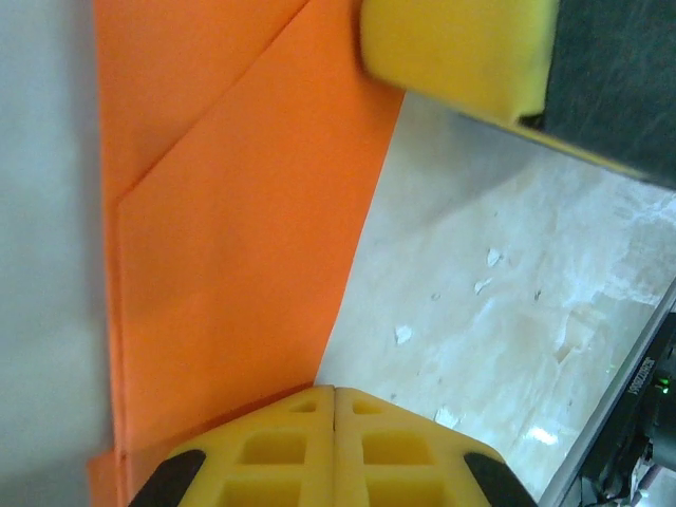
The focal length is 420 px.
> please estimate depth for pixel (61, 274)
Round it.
Close to 2 inches.
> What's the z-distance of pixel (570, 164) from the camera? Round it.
Approximately 7 inches.
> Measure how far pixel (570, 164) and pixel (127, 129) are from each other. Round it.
7 inches
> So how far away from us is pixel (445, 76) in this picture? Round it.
I'd say 3 inches.
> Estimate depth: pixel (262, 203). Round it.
The depth is 3 inches.
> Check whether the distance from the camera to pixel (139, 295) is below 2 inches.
nope
